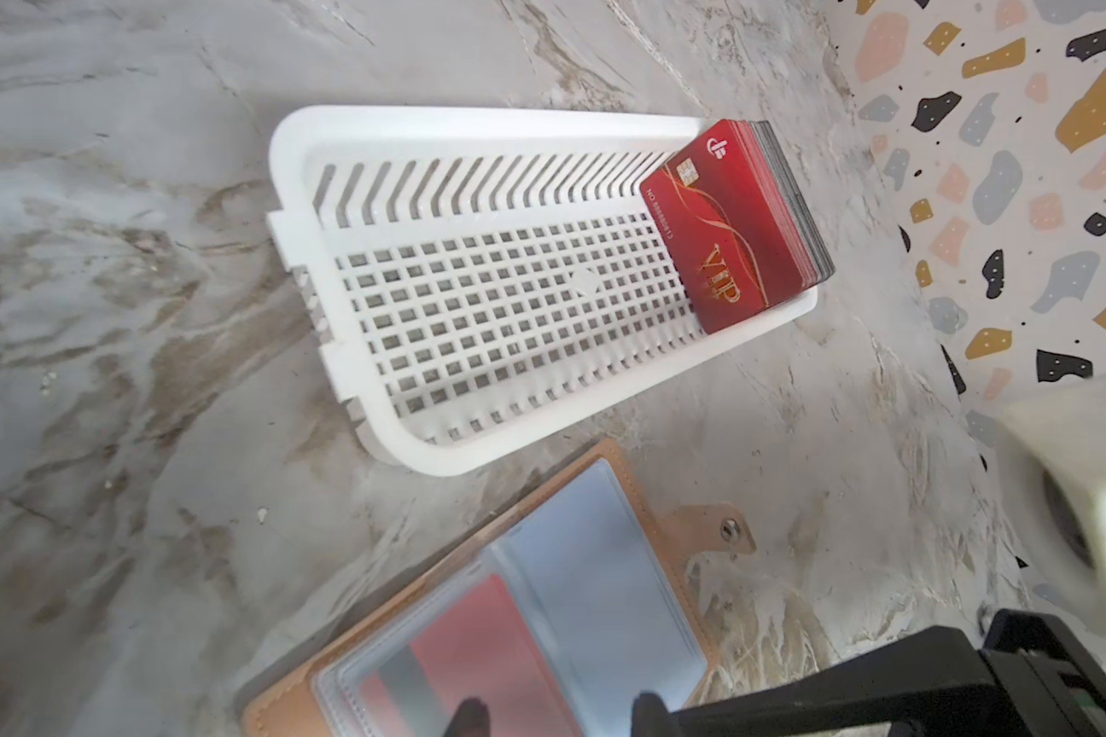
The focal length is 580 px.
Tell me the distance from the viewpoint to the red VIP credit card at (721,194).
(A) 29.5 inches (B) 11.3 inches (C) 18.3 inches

B

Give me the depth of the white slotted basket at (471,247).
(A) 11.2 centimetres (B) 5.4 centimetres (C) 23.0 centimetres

C

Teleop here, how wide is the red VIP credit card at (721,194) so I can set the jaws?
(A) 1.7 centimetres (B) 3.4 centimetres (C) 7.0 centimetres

C

